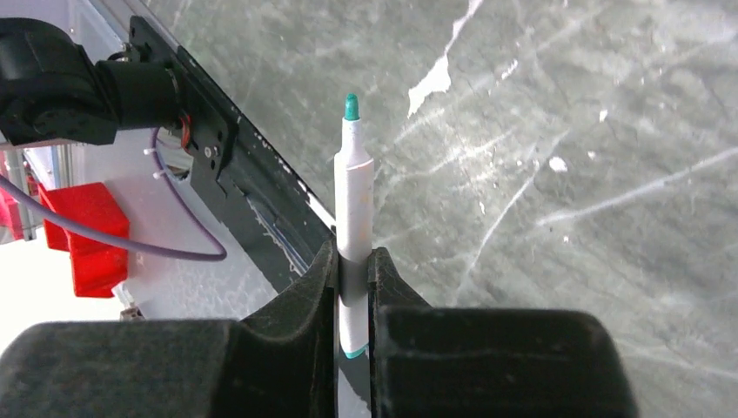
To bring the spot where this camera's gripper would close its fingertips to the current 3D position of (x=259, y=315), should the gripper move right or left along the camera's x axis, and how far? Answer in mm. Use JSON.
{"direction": "left", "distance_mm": 19}

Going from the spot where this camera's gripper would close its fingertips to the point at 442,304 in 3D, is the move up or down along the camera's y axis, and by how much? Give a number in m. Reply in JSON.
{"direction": "down", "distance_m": 0.045}

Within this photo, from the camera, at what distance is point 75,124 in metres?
0.294

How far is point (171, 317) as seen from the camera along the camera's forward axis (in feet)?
1.859

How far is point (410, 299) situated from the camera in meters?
0.090

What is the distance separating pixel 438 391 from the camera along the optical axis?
3.0 cm

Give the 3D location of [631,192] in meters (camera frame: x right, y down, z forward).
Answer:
(0.115, -0.007, 0.168)

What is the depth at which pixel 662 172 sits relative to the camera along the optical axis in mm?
159

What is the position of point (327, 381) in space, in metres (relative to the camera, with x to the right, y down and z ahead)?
(-0.011, 0.041, 0.088)

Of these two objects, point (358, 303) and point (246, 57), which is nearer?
point (358, 303)

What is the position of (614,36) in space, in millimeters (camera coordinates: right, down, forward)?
(101, -72, 158)

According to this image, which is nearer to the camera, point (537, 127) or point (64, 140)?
point (537, 127)

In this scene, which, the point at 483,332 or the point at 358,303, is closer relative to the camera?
the point at 483,332

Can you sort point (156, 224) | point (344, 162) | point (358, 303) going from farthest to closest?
point (156, 224)
point (358, 303)
point (344, 162)

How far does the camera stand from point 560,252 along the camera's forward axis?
0.193 metres

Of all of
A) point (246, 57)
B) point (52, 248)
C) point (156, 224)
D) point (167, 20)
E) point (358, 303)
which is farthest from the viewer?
point (52, 248)

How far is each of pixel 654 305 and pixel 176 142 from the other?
1.456 ft

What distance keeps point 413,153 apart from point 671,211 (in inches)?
5.19

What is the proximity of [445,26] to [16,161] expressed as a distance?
1309mm

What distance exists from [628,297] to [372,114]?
175 millimetres

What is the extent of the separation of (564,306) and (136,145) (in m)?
0.525

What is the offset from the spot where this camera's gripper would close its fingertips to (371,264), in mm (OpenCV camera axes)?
(4, 0, -26)

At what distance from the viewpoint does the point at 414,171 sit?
23.7 centimetres

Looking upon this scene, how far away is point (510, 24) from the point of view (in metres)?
0.182

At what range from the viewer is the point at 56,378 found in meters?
0.031

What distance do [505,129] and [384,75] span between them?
8.3cm

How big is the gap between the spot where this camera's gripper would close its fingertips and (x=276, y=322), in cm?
7.7
